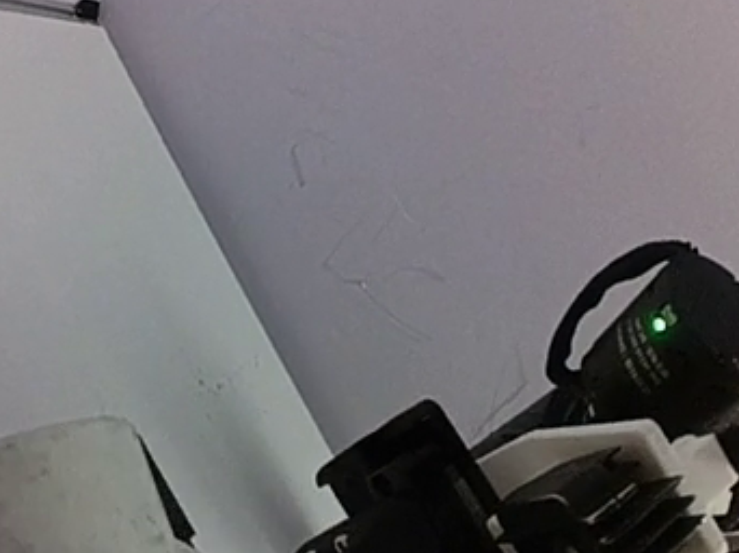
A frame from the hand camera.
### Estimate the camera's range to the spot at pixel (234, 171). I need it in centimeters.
approximately 78.1 cm

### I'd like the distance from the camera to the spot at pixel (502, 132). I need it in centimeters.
approximately 71.3 cm

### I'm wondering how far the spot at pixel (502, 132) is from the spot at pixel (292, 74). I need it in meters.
approximately 0.226 m

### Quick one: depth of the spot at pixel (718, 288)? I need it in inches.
approximately 9.2 in

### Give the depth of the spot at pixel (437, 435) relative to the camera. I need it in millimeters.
approximately 219 mm

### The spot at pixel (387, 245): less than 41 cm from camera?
no

